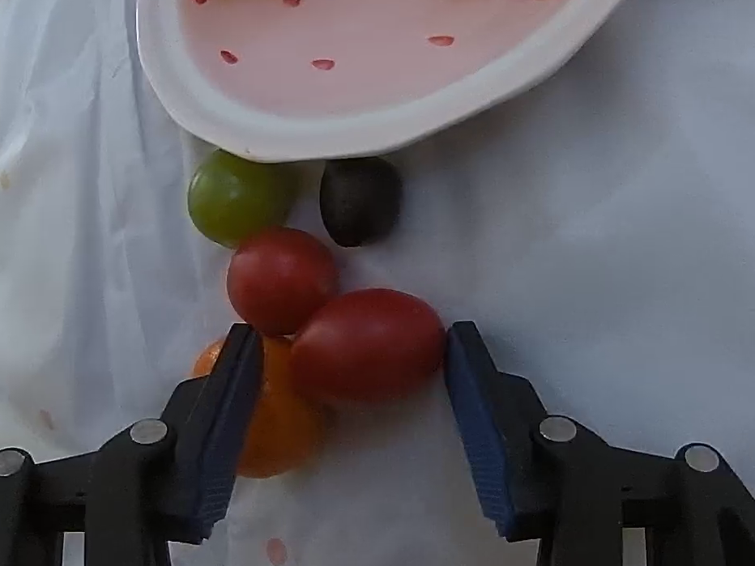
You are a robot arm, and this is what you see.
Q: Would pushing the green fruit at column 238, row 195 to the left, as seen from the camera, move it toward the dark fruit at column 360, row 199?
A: no
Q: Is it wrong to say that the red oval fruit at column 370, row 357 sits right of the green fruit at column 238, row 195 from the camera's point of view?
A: no
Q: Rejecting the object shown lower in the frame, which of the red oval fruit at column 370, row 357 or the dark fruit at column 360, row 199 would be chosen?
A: the dark fruit
